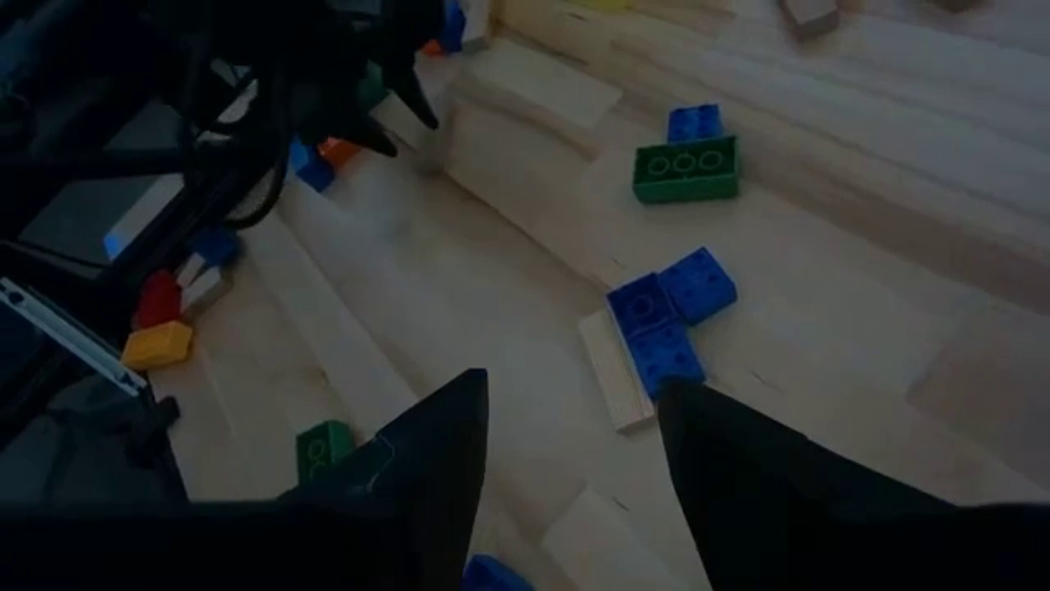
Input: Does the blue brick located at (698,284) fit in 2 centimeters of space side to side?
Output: No.
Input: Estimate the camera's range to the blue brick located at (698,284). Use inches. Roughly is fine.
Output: I'd say 12 inches.
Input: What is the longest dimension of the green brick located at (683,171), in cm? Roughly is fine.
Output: I make the green brick located at (683,171) about 6 centimeters.
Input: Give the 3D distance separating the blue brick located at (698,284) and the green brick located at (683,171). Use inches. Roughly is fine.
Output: That's roughly 3 inches.
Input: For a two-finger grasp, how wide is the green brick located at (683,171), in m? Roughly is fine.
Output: I'd estimate 0.04 meters.
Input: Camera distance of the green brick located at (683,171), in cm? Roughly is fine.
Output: Looks like 33 centimeters.
